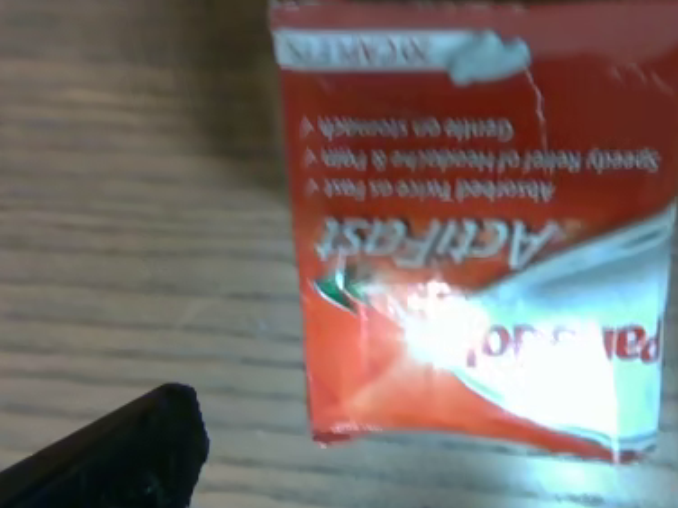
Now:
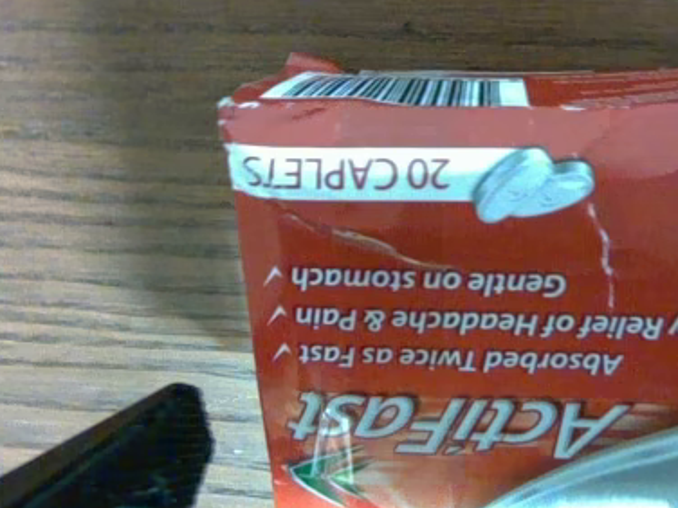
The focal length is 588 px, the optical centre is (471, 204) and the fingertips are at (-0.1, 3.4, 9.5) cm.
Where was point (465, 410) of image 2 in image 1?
[443, 231]
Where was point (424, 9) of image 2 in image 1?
out of view
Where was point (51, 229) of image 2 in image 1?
[118, 136]
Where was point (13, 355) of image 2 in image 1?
[83, 244]
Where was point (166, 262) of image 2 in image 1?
[210, 162]
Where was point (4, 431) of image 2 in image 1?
[72, 311]
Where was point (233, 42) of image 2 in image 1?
out of view
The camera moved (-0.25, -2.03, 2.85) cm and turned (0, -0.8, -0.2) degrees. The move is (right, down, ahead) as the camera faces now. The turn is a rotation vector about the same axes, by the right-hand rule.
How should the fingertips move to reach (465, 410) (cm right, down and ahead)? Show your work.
Same point in image 1: (443, 231)
Lens distortion: small
Corrected for the turn = (443, 231) rotated by (0, 0.8, 0.2) degrees = (451, 231)
Disparity in y = 231 − 410 = -179 px
Pixels from centre = 231 − 204 = 27 px
Depth = (focal length × move down − pixels from centre × move ahead) / disparity = (588 × (-2.03) − 27 × 2.85) / (-179) = (-1193.64 − 76.95) / (-179) = -1270.59 / (-179) = 7.1 cm
Right of the camera = (x − centre x) × depth / focal length = (465 − 471) × 7.1 / 588 = -0.1 cm
Down from the camera = (y − centre y) × depth / focal length = (410 − 204) × 7.1 / 588 = 2.5 cm
From the fingertips = (right, down, depth) − fingertips = (-0.1, 2.5, 7.1) − (-0.1, 3.4, 9.5) = (0.0, -0.9, -2.4) cm
Would the fingertips close on that exact spot? no
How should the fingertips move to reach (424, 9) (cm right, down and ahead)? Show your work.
Same point in image 1: out of view, so can't triangulate
Depth ≈ 9.1 cm
Right of the camera = (x − centre x) × depth / focal length = (424 − 471) × 9.1 / 588 = -0.7 cm
Down from the camera = (y − centre y) × depth / focal length = (9 − 204) × 9.1 / 588 = -3.0 cm
From the fingertips = (right, down, depth) − fingertips = (-0.7, -3.0, 9.1) − (-0.1, 3.4, 9.5) = (-0.6, -6.4, -0.4) cm
Would the fingertips close on that exact spot? no
